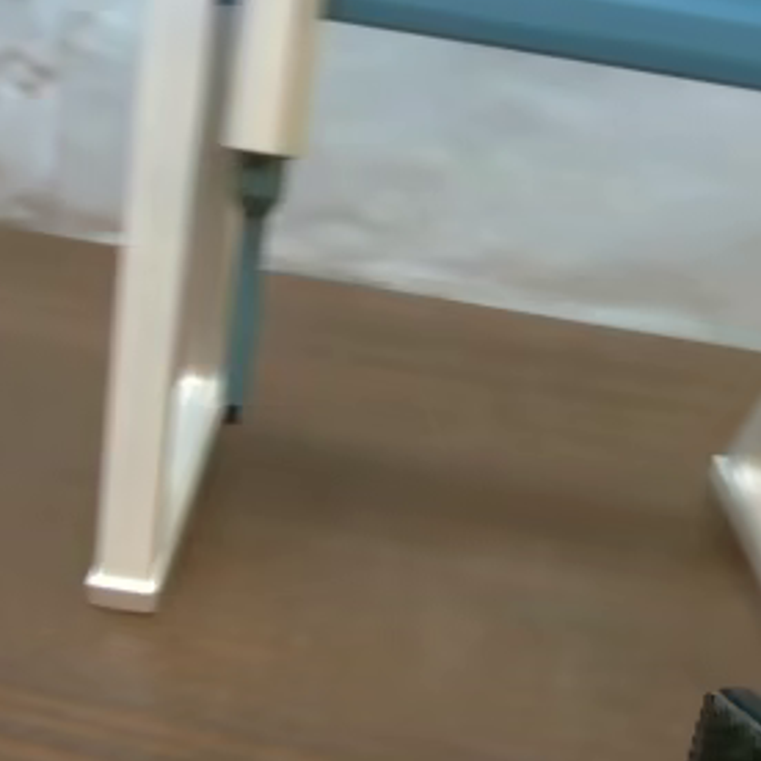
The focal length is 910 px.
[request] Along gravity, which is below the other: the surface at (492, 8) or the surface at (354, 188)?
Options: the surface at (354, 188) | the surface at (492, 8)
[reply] the surface at (354, 188)
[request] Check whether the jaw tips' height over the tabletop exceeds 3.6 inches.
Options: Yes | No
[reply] Yes
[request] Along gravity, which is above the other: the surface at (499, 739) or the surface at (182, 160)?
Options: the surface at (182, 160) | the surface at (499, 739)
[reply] the surface at (182, 160)
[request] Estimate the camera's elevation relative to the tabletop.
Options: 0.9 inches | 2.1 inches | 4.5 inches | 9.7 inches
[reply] 9.7 inches
